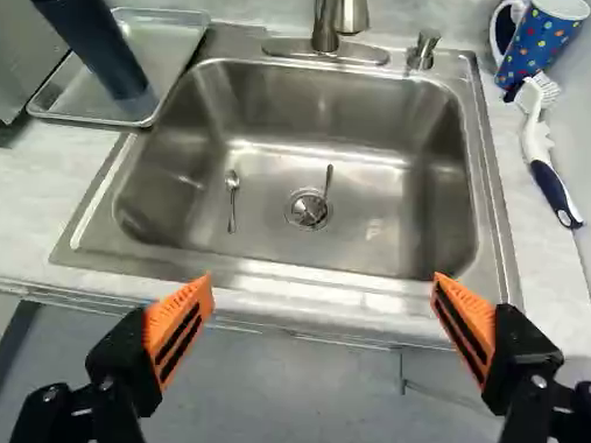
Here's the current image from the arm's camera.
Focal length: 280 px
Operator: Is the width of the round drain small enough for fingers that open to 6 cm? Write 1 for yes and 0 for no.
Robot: 0
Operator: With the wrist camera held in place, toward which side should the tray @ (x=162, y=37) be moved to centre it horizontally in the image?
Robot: Right.
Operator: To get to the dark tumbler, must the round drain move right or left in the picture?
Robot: Left.
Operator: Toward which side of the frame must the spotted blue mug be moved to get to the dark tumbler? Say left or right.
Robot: Left.
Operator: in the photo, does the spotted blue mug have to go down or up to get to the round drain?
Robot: Down.
